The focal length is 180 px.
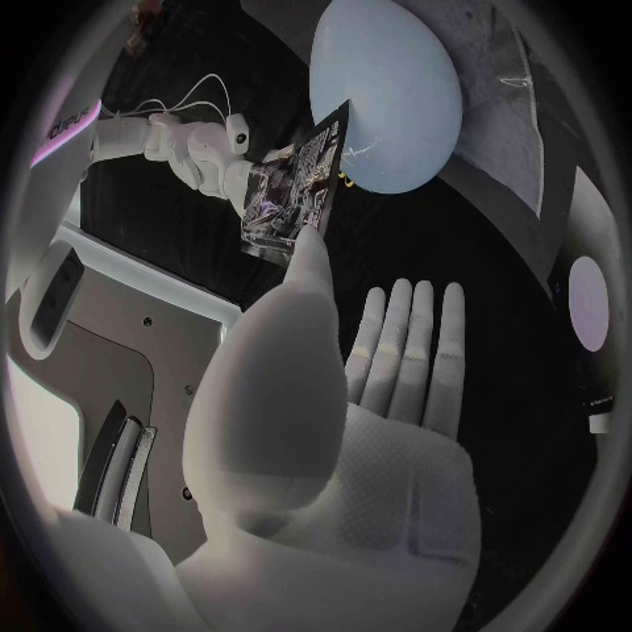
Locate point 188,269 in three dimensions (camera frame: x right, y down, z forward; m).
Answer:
(-1.066, -0.322, 1.236)

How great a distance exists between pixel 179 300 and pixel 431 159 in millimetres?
1651

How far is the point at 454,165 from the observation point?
0.224 meters

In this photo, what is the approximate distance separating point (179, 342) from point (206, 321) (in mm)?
267

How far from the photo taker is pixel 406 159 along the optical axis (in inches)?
5.36

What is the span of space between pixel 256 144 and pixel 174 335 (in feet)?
3.952

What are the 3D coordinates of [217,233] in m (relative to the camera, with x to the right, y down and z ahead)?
(-0.715, -0.482, 1.112)

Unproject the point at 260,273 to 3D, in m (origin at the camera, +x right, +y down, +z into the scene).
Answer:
(-0.465, -0.288, 1.381)

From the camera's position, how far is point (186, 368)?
1080mm

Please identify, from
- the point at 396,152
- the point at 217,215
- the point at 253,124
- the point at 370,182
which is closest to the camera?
the point at 396,152

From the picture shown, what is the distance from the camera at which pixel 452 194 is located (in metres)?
0.270

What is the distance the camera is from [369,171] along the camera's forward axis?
0.545 feet

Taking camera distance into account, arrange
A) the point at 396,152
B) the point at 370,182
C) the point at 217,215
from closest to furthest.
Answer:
1. the point at 396,152
2. the point at 370,182
3. the point at 217,215

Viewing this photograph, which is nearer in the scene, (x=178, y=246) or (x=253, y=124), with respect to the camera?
(x=253, y=124)

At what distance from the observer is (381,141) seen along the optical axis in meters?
0.129

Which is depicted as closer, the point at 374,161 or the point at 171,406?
the point at 374,161

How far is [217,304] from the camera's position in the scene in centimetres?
142.6

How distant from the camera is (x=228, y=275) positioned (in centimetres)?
136.2

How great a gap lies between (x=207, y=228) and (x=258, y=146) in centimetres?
57.4

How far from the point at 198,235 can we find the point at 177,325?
58.1 cm

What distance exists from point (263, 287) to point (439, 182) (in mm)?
1255

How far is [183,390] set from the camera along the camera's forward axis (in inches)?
39.66

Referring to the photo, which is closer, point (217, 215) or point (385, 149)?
point (385, 149)
